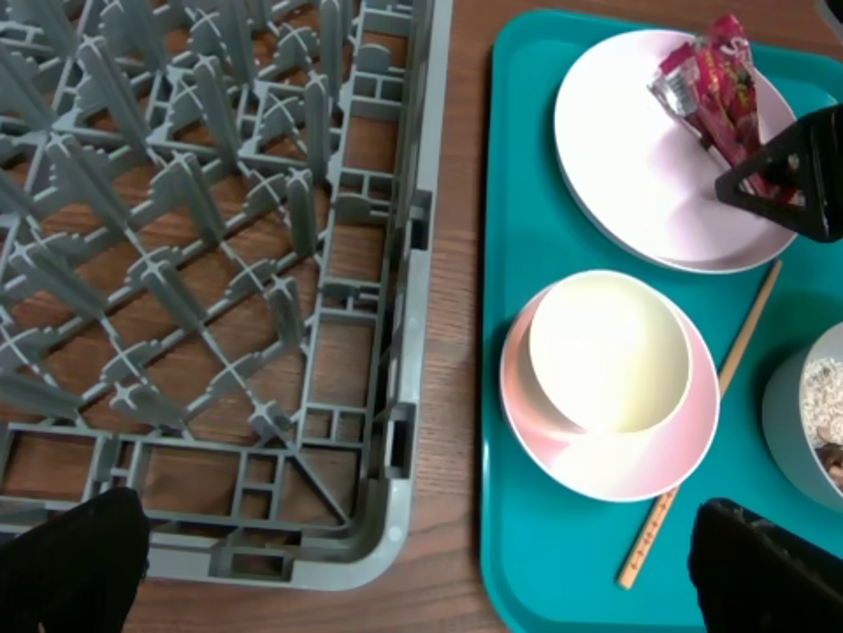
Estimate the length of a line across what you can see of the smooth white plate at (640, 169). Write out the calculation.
Physical span ≈ 17.2 cm
Edge pixels: (596, 45), (713, 272)
Apparent span = √((713 − 596)² + (272 − 45)²) = 255 px
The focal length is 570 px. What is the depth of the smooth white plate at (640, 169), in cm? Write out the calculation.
Distance from the camera = focal length × physical span ÷ apparent span = 570 × 17.2 ÷ 255 = 38.4 cm
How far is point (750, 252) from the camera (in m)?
0.374
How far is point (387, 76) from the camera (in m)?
0.364
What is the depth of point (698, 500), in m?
0.332
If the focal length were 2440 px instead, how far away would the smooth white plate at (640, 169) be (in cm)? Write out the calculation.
Distance from the camera = focal length × physical span ÷ apparent span = 2440 × 17.2 ÷ 255 = 164.6 cm
